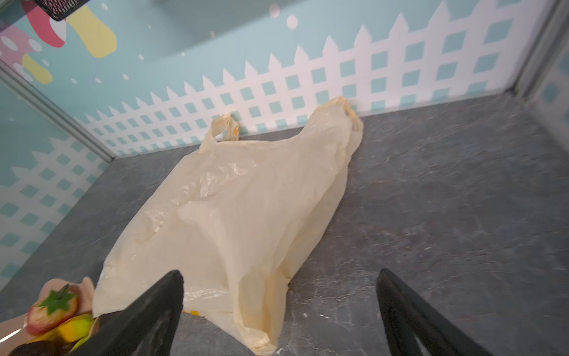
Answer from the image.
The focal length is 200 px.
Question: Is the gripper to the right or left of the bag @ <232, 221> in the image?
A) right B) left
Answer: A) right

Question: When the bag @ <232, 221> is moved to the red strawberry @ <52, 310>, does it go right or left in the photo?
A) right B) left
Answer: B) left

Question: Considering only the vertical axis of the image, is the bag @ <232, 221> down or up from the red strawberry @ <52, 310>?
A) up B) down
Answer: A) up

